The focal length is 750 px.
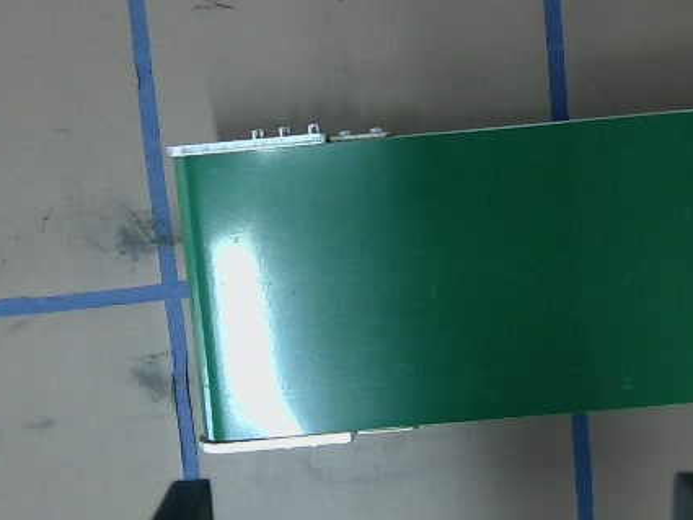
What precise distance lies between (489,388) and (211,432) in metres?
0.147

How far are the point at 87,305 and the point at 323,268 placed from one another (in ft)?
0.555

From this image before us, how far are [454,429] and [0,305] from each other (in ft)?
0.948

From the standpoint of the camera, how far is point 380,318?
1.287ft

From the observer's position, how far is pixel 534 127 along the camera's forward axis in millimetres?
374

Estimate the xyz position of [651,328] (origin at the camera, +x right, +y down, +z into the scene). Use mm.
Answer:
(157, 35, 385)

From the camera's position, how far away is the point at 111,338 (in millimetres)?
474

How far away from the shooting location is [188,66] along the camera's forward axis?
44.7 centimetres

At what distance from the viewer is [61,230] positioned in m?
0.466

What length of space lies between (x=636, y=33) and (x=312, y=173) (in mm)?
213

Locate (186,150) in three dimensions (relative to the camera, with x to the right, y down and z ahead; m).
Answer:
(-0.081, -0.055, 0.383)

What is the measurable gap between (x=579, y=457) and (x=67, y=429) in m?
0.318

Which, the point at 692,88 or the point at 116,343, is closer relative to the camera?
the point at 692,88

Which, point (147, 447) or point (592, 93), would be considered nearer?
point (592, 93)

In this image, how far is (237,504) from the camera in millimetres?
484

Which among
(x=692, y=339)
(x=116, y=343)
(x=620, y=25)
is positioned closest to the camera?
(x=692, y=339)

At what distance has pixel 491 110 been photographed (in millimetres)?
440

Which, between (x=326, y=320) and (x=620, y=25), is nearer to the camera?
(x=326, y=320)

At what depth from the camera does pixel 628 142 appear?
1.221ft

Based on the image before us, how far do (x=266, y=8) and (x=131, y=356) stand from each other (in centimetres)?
22.6

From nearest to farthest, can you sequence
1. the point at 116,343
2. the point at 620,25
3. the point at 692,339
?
the point at 692,339 → the point at 620,25 → the point at 116,343

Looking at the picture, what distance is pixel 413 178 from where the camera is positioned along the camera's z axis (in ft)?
1.250

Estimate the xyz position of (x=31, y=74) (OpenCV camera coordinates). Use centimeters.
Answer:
(-18.7, -11.1, 45.3)
